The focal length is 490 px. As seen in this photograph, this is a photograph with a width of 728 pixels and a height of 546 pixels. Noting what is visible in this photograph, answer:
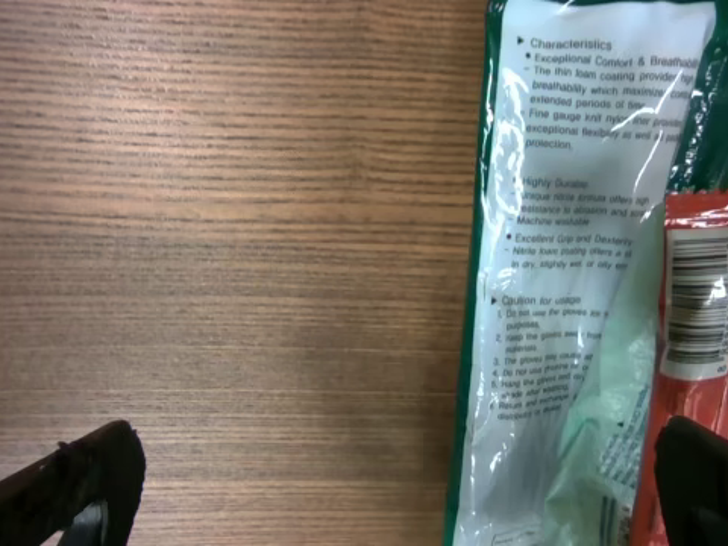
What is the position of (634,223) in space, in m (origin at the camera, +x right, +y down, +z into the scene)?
(0.074, -0.014, 0.129)

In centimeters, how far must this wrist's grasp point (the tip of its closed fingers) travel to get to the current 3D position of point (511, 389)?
5.8

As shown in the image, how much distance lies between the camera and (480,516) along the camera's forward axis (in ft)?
0.49

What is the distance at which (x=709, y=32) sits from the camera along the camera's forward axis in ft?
0.38

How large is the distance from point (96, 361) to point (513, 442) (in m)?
0.13

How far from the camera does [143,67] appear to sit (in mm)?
137

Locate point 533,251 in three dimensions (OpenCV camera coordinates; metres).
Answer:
(0.046, -0.006, 0.131)

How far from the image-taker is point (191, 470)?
0.555 ft

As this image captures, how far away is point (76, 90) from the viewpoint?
0.458 feet

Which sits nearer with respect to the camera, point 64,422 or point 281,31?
point 281,31

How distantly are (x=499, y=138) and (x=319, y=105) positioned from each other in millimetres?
50

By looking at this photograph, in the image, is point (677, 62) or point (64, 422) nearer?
point (677, 62)

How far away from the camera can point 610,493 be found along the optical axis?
0.439ft

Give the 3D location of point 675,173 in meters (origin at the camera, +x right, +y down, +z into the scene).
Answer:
(0.084, -0.027, 0.126)

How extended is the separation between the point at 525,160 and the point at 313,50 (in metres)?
0.06

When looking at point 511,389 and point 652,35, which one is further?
point 511,389

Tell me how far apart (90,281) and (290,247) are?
61 mm

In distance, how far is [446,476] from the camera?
0.17 m

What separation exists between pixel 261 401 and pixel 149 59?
10.5 cm

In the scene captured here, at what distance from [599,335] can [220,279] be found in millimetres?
114

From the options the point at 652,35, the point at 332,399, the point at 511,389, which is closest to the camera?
the point at 652,35

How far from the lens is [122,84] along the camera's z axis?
0.14 meters

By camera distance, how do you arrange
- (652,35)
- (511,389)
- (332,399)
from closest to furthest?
(652,35), (511,389), (332,399)

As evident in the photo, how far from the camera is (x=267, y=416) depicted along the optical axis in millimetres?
163

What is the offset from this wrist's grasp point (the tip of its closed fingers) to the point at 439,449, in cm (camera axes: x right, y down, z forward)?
(1.9, 2.6, 6.9)

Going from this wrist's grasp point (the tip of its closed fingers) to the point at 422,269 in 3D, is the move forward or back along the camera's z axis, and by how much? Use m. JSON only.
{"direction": "forward", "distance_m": 0.054}

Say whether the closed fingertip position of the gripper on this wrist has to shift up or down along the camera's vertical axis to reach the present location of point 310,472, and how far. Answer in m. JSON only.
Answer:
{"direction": "down", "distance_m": 0.034}
